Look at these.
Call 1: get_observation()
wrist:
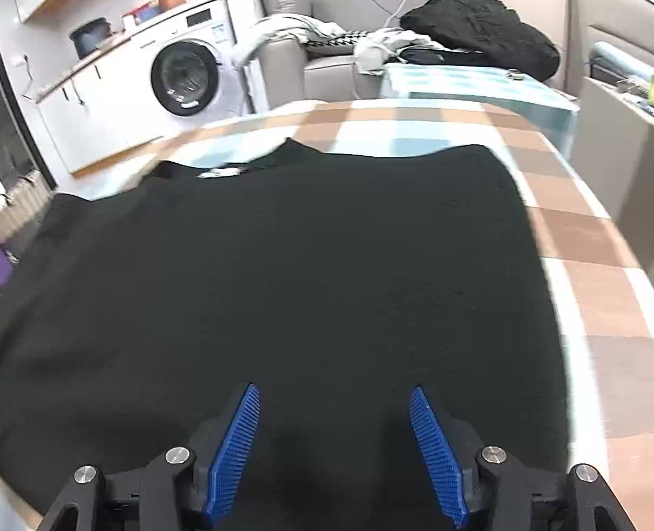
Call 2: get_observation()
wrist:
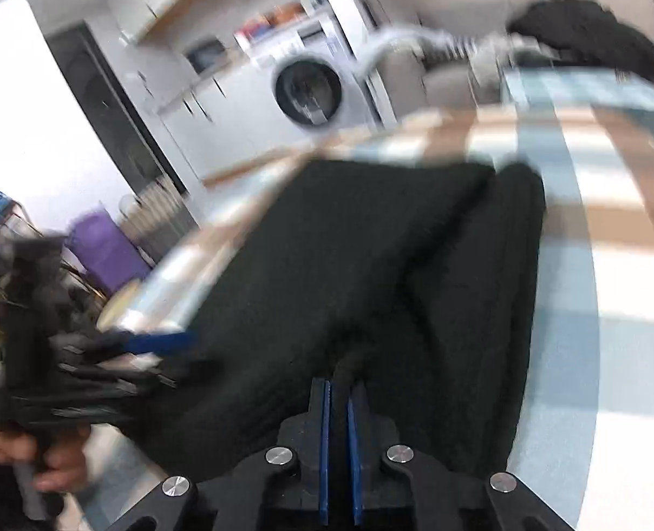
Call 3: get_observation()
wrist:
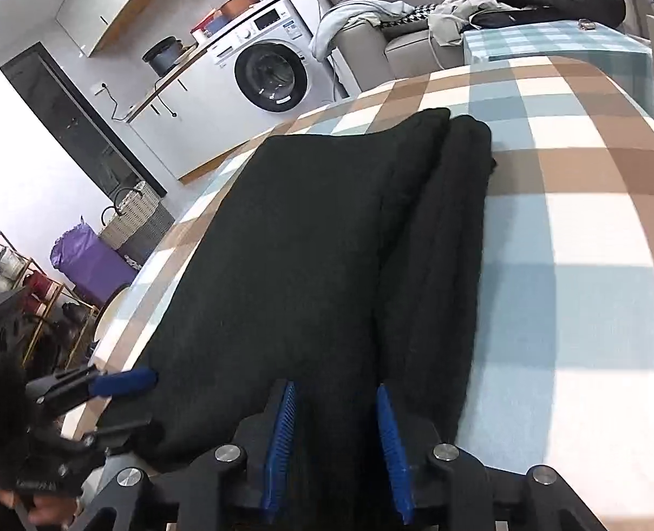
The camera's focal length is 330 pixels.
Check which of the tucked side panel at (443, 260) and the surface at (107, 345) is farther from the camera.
surface at (107, 345)
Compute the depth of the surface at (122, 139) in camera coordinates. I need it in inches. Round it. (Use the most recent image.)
101
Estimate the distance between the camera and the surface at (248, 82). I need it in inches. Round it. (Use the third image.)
75
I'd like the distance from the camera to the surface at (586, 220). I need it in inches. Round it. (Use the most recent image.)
6
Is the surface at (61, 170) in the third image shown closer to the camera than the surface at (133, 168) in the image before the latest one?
Yes
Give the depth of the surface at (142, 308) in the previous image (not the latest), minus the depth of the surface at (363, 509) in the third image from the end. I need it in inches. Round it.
11
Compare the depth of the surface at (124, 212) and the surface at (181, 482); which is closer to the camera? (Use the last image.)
surface at (181, 482)
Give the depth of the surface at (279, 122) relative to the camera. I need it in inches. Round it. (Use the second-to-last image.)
87
